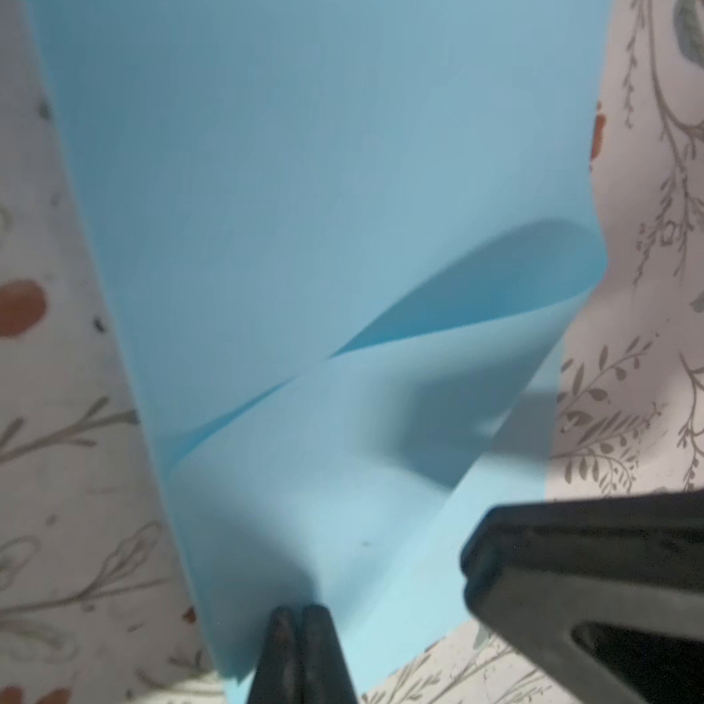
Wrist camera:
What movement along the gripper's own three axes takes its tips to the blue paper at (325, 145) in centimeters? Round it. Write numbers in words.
Right zero centimetres; up nine centimetres; forward one centimetre.
